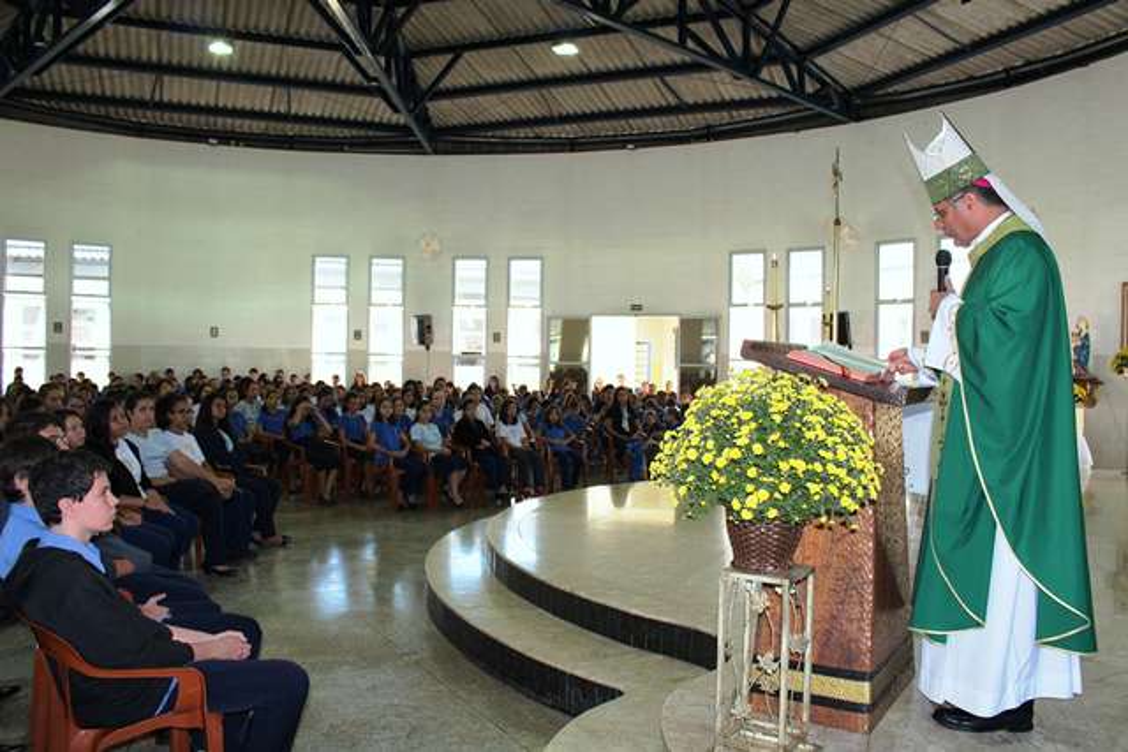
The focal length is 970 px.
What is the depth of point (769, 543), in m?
2.279
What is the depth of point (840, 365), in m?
2.520
